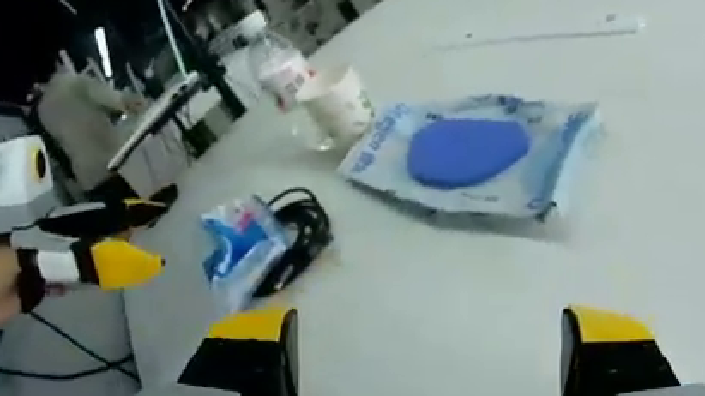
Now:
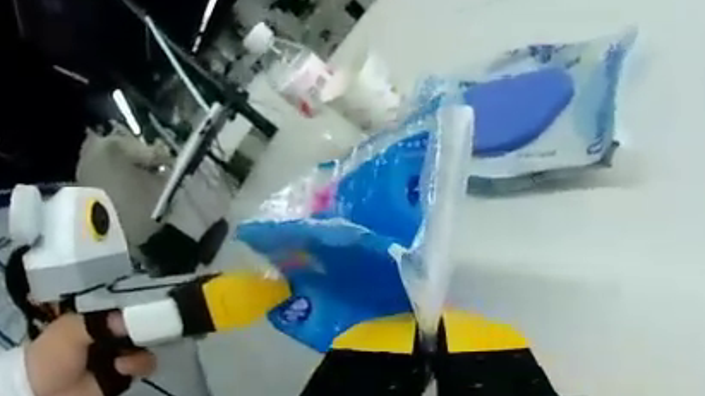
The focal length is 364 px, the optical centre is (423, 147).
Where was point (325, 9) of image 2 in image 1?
[318, 2]
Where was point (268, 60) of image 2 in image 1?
[254, 44]
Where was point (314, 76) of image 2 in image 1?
[295, 74]
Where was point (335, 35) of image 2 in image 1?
[321, 29]
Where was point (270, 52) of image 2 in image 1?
[259, 39]
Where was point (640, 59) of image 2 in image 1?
[597, 132]
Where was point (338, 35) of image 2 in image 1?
[325, 30]
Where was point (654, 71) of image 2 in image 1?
[608, 145]
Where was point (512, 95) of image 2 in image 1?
[471, 137]
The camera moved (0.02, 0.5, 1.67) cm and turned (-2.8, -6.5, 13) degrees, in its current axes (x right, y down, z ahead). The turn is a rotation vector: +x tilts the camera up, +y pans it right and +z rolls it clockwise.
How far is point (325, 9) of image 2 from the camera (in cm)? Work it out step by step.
Match in image 1: (318, 2)
Lens distortion: too large to triangulate
Depth ≈ 486.2 cm
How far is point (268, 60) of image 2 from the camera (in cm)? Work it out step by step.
Match in image 1: (254, 44)
Lens distortion: too large to triangulate
Depth ≈ 35.1 cm
